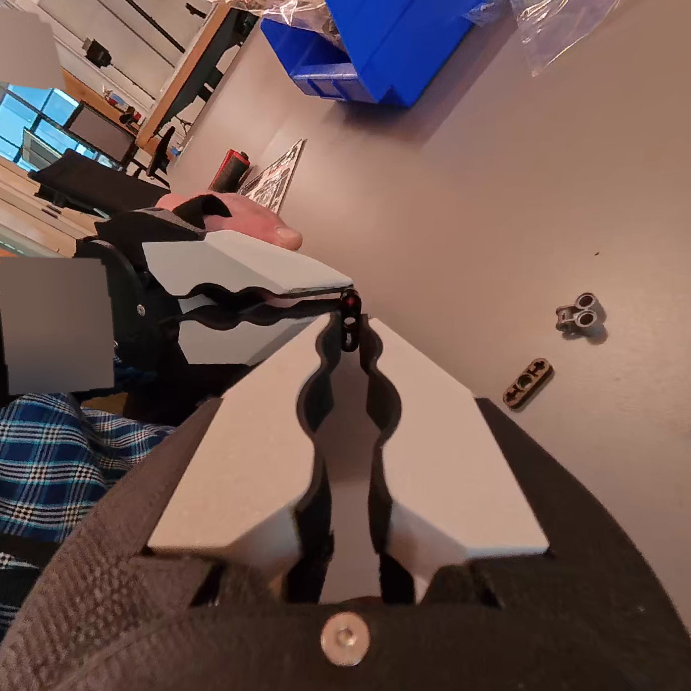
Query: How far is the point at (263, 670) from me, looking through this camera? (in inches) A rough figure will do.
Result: The depth is 2 in.
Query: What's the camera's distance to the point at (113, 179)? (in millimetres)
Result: Approximately 1096 mm.
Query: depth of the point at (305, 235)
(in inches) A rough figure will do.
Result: Its depth is about 15 in.
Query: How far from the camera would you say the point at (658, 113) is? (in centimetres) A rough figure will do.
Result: About 18 cm from the camera.
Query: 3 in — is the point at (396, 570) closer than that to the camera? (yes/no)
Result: No.
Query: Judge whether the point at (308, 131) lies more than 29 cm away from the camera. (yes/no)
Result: Yes.
